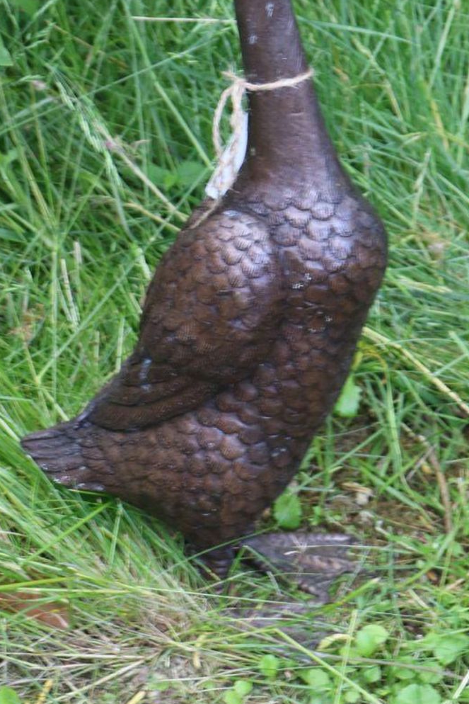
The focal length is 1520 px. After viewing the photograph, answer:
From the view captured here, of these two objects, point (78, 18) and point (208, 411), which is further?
point (78, 18)

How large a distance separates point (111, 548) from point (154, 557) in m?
0.07

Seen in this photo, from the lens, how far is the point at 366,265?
214cm

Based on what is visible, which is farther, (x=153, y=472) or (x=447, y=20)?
(x=447, y=20)

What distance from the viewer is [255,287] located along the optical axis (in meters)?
2.10

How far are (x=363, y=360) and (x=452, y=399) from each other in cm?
17

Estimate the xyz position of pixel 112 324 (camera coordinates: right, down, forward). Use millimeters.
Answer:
(-222, -50, 2766)

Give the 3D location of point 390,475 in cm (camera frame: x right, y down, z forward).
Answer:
(27, 22, 269)

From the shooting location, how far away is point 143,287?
2779mm

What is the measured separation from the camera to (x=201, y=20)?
266 centimetres

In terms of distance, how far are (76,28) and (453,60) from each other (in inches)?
30.4

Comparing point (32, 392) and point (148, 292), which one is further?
point (32, 392)

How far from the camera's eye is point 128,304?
9.03 feet

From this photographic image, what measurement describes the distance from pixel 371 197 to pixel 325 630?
0.89m

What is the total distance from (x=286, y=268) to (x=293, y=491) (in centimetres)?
64

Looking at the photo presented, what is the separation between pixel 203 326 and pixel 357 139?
913mm

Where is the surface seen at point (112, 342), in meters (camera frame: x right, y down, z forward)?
(-0.22, -0.02, 2.75)

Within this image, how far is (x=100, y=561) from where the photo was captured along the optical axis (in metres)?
2.44

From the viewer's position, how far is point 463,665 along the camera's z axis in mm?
2333

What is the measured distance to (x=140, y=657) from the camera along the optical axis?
234 centimetres

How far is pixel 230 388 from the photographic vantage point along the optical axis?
7.30 feet
